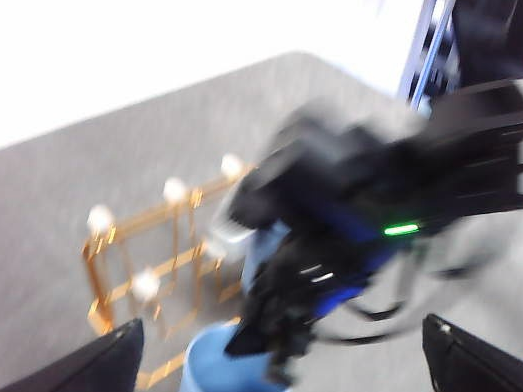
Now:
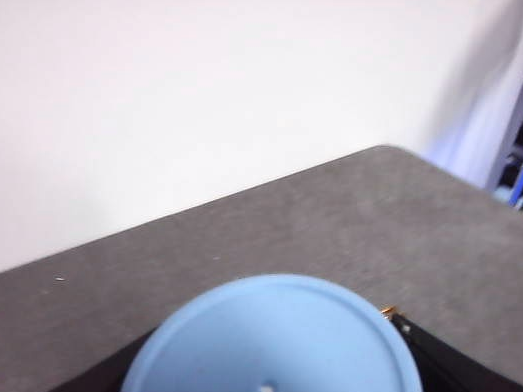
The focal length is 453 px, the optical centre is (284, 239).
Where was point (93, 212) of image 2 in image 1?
[16, 112]
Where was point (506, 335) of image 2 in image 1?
hidden
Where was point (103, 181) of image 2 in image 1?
[22, 81]
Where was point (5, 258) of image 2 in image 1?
out of view
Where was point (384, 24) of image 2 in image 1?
out of view
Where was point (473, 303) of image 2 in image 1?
hidden
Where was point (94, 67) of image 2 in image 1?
out of view
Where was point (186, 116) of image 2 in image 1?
[96, 16]
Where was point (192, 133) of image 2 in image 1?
[104, 33]
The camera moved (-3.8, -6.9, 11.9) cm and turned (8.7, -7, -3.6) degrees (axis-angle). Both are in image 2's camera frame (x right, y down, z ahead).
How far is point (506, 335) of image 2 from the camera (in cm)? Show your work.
In image 1: hidden, so can't triangulate
Depth ≈ 61.1 cm
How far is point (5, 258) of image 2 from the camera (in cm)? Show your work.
In image 1: out of view, so can't triangulate
Depth ≈ 63.4 cm
